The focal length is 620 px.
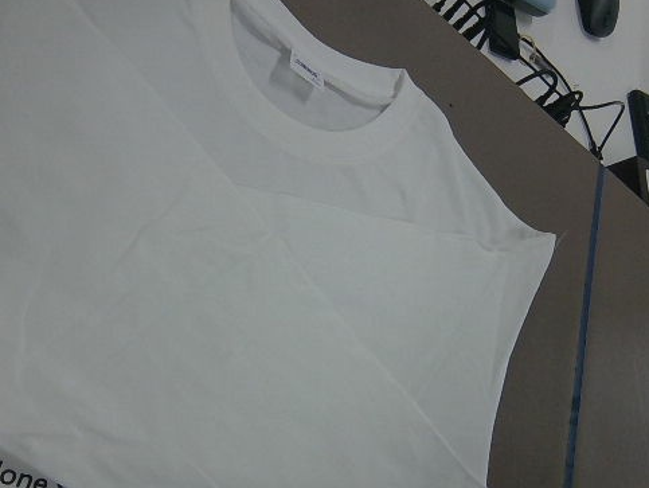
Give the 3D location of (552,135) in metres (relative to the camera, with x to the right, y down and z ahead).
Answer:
(0.229, -0.109, 0.628)

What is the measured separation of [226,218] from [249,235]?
0.018 meters

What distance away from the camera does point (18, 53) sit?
33.3 centimetres

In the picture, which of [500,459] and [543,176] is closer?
[500,459]

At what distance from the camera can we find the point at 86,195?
1.095ft

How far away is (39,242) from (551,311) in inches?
16.93

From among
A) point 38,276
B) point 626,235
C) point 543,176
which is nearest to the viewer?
point 38,276

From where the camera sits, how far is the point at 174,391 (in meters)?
0.334

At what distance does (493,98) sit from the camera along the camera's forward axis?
0.582 meters

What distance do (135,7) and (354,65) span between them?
0.552ft

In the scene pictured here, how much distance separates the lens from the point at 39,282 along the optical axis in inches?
12.14

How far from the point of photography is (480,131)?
559 millimetres

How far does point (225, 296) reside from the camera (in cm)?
36.7

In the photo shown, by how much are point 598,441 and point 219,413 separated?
381 mm

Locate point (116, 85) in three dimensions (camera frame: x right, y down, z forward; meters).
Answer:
(-0.118, -0.090, 0.361)

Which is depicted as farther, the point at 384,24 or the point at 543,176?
the point at 543,176

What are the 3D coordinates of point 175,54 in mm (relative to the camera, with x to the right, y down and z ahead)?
(-91, -116, 391)

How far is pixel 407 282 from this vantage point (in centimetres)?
45.7

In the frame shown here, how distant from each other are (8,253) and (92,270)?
40 millimetres

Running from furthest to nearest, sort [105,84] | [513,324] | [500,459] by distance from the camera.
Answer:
[513,324] → [500,459] → [105,84]

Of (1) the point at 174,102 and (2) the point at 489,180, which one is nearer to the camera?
(1) the point at 174,102

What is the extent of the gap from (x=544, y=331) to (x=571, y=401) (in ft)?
0.221

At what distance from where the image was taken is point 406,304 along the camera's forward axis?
1.480 feet
